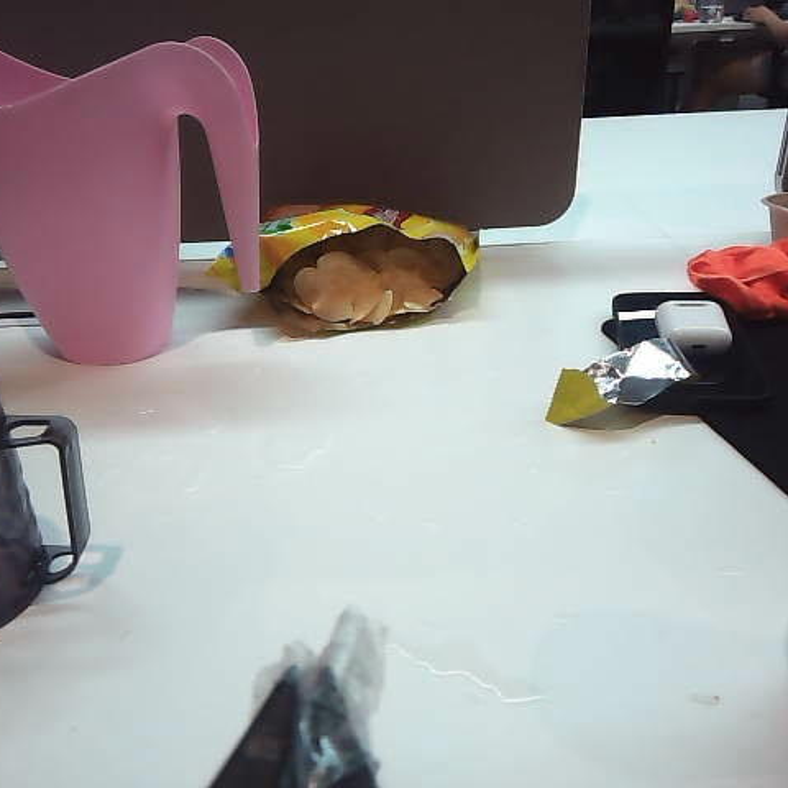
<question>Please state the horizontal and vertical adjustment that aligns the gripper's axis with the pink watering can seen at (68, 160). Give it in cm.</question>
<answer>19.0 cm to the left and 3.8 cm down</answer>
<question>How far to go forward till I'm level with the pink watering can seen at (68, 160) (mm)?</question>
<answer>~401 mm</answer>
